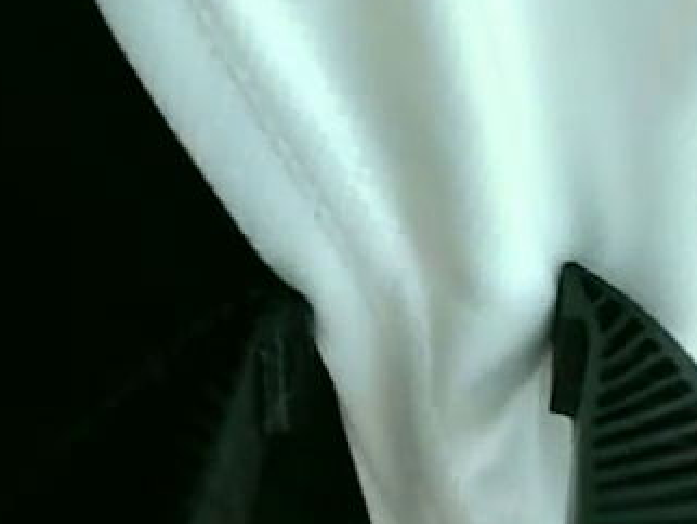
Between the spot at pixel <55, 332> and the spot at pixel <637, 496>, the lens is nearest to the spot at pixel <637, 496>.
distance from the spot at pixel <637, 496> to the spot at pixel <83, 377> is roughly 7 cm
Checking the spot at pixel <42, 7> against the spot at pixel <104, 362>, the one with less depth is the spot at pixel <42, 7>.
